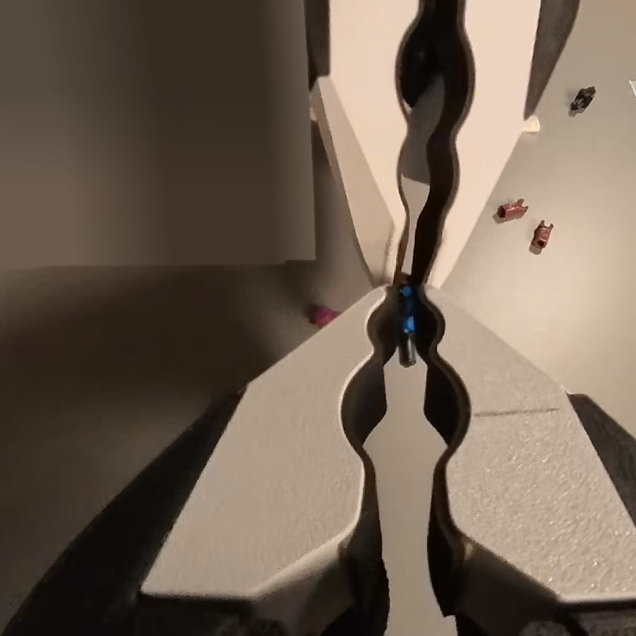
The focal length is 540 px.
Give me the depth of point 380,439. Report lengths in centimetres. 17.5 cm.
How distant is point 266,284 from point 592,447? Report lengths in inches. 5.6 in.
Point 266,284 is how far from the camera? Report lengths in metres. 0.204 m.
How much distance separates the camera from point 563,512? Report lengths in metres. 0.068 m.
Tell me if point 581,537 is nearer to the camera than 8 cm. Yes.
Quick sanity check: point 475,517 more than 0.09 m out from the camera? No.
